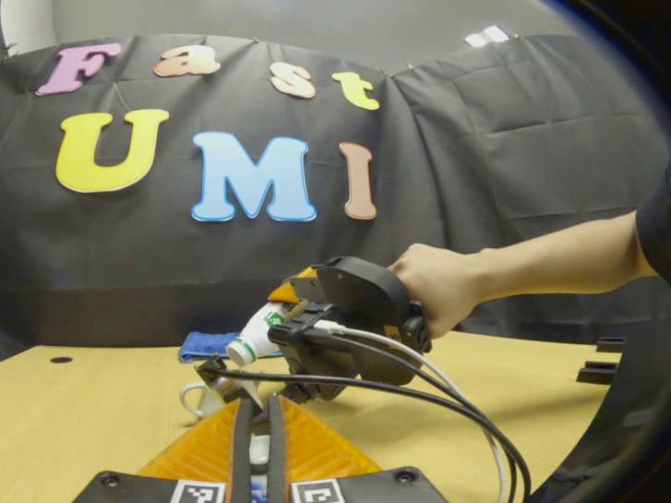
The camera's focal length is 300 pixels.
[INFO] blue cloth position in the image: x=206, y=344
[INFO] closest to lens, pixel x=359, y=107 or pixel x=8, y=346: pixel x=8, y=346
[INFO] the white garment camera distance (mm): not in view
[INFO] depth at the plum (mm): not in frame
